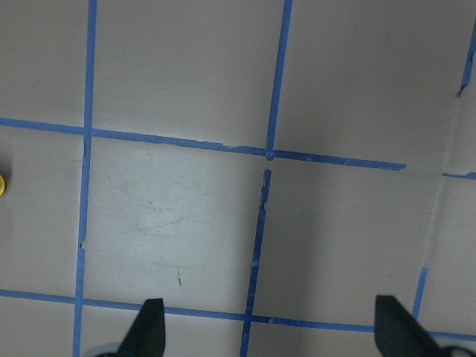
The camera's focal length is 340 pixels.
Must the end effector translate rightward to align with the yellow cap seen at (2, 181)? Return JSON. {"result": false}
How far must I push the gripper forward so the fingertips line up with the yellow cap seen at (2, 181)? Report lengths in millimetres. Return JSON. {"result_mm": 299}
